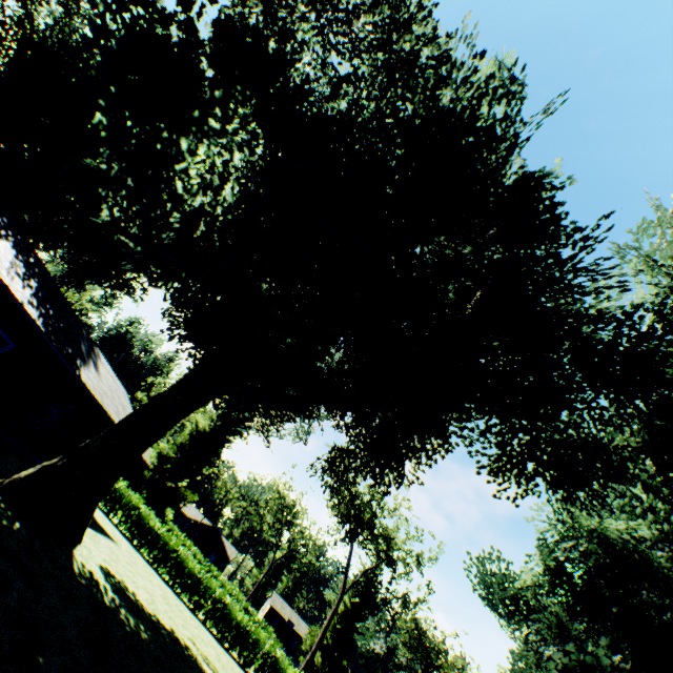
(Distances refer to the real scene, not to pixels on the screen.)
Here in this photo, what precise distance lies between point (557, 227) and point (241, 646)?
1169 inches

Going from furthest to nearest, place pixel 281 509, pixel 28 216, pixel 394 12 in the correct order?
pixel 281 509 > pixel 28 216 > pixel 394 12

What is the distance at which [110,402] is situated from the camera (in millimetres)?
18797

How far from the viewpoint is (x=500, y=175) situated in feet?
49.3

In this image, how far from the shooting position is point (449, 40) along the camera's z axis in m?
14.8

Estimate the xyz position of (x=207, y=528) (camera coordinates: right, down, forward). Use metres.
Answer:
(-25.19, 37.53, 65.81)

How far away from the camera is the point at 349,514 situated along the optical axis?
132 ft

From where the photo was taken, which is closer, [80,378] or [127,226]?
[127,226]

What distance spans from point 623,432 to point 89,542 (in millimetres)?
21360

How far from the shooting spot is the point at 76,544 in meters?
12.0

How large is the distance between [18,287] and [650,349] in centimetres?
2324

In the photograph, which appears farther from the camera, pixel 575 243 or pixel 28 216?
pixel 28 216

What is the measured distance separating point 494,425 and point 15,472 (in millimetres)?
20184

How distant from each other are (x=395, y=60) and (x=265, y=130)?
349 inches

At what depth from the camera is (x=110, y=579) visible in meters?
12.1

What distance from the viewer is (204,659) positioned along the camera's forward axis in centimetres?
1423

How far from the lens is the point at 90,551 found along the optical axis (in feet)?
42.0

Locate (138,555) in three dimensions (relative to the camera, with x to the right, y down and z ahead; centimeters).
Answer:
(-1209, 1338, 2053)

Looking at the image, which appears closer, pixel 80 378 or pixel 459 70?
pixel 459 70

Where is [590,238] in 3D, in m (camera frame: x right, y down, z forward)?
(10.58, -4.10, 14.02)

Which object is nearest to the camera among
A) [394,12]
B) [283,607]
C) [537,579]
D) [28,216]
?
[394,12]

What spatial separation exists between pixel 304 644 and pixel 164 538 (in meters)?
32.7

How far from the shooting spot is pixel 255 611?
139 feet
